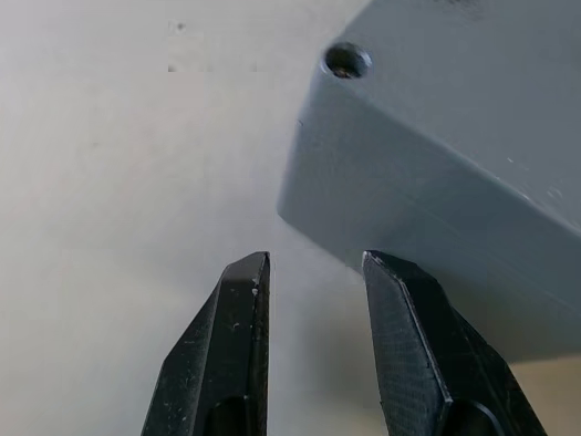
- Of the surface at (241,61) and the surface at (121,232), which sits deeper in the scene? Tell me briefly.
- The surface at (241,61), I'd say.
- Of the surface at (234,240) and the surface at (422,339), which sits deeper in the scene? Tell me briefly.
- The surface at (234,240), I'd say.
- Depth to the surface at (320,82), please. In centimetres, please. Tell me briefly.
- 7.2 cm or so.
